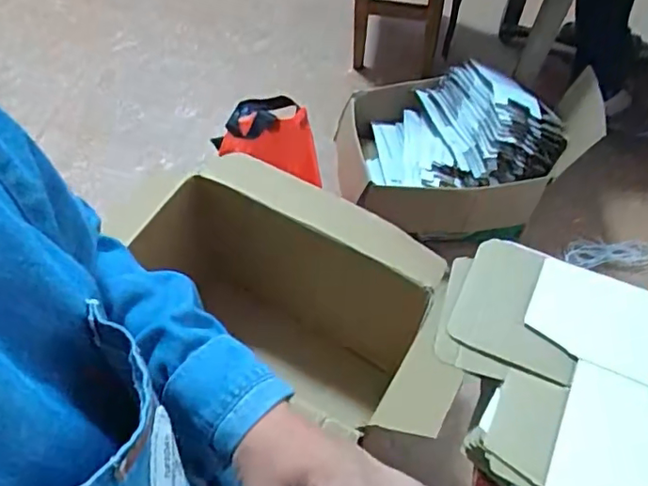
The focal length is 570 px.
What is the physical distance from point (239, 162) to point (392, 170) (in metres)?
0.367

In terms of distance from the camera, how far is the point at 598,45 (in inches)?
56.83

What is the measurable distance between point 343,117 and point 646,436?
0.960m

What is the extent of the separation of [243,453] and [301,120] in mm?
753

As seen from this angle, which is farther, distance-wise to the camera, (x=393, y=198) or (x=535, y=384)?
(x=393, y=198)

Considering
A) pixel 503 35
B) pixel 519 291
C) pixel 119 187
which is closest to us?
pixel 519 291

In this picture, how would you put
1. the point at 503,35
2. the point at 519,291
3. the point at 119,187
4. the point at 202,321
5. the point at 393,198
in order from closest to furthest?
the point at 202,321, the point at 519,291, the point at 393,198, the point at 119,187, the point at 503,35

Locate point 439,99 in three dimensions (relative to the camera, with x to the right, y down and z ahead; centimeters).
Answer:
(26.2, -32.6, 129.7)

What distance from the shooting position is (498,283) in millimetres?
534

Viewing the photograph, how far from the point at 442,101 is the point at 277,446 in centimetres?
107.9

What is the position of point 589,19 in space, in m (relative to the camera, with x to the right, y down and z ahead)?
(0.639, -0.539, 1.378)

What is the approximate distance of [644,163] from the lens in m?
1.377

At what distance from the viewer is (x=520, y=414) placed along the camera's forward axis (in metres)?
0.476

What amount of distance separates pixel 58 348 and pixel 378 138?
110.4 centimetres

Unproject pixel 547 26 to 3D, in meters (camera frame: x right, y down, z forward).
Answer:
(0.502, -0.485, 1.283)

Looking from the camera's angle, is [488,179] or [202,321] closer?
[202,321]

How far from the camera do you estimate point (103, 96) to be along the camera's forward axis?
1.467 metres

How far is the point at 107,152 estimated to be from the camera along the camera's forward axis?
4.567ft

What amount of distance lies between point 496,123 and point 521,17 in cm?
60.6

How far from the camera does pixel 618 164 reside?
4.580 ft

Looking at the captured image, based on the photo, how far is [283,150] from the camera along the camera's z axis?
1.064 metres

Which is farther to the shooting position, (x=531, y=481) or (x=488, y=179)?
(x=488, y=179)

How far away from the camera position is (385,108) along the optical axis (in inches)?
52.20
